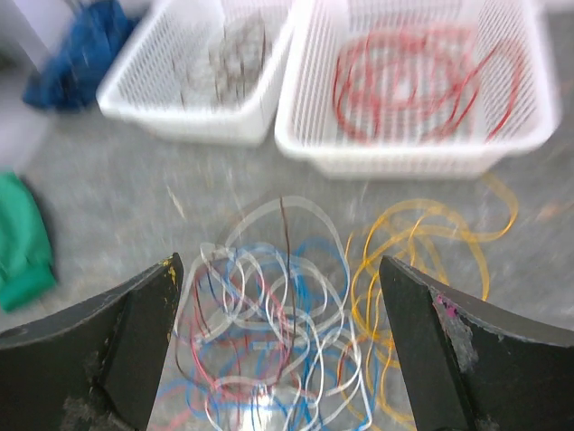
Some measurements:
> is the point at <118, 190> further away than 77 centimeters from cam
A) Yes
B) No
B)
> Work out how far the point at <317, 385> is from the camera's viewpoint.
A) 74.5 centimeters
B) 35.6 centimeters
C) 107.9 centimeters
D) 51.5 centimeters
B)
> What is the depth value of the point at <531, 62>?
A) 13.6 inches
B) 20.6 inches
A)
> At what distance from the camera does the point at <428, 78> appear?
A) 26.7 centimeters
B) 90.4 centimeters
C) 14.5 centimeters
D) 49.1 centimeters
D)
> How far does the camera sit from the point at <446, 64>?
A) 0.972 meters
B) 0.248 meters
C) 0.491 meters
C)
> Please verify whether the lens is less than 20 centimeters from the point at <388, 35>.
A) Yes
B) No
B)
